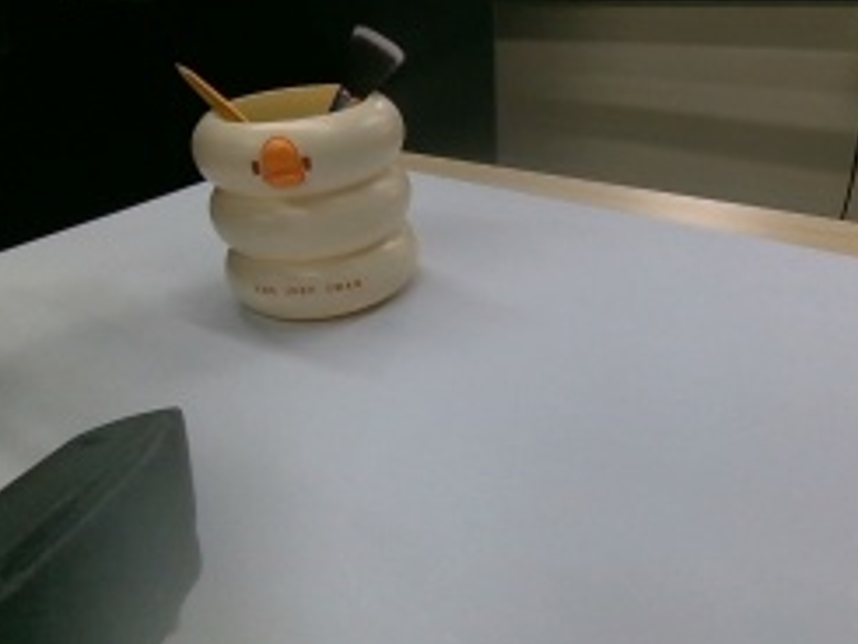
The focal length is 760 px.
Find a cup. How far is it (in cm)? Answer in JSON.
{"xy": [299, 166], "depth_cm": 33.4}
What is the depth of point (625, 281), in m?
0.397
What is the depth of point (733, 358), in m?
0.324
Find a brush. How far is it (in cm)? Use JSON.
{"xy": [376, 57], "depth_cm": 36.6}
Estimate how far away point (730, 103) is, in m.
1.461
